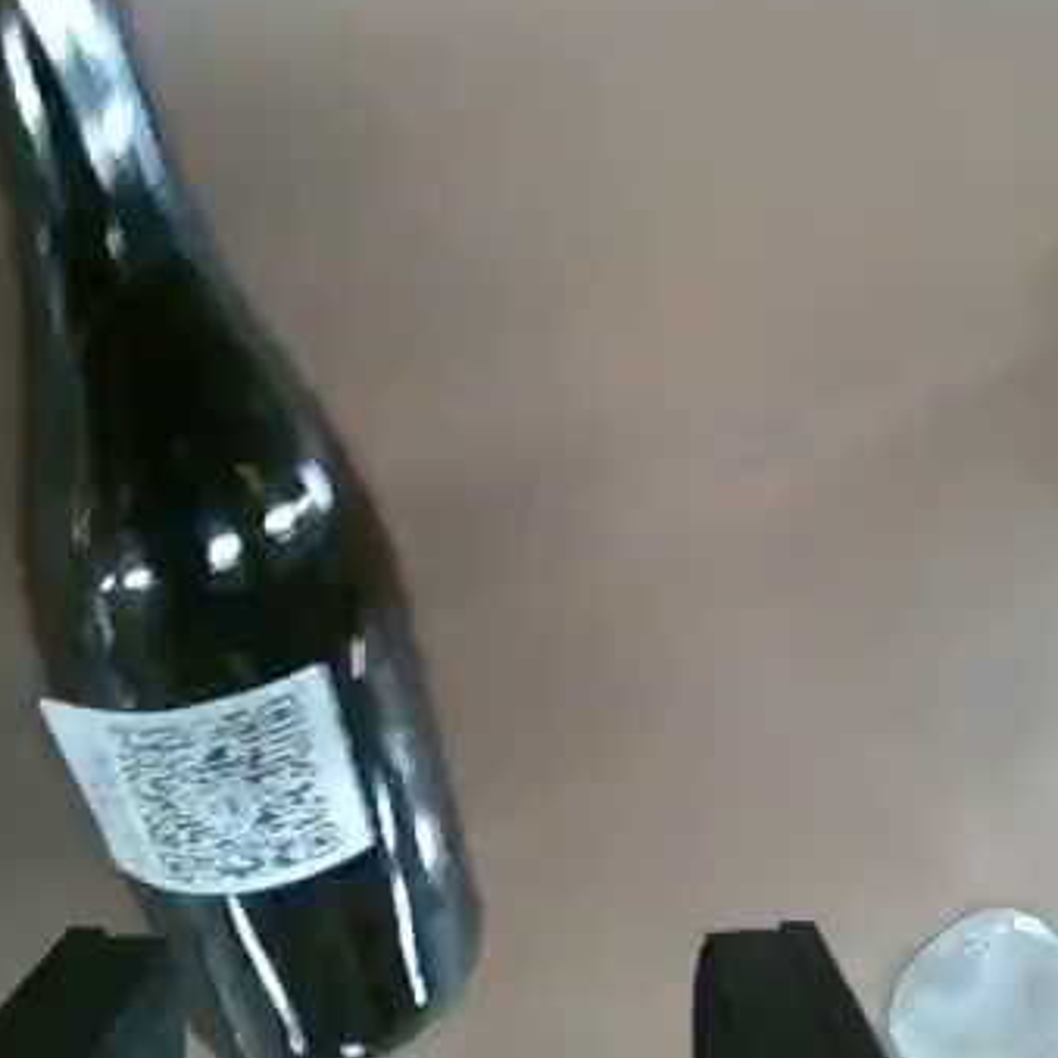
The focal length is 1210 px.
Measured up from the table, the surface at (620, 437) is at 0 cm.
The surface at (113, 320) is 5 cm above the table.
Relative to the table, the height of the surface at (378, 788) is 8 cm.
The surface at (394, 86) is 0 cm above the table.
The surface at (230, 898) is 8 cm above the table.
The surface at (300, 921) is 9 cm above the table.
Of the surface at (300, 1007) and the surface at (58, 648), the surface at (300, 1007) is higher.
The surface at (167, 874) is 8 cm above the table.
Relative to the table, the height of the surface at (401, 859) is 8 cm.
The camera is 30 cm above the table.
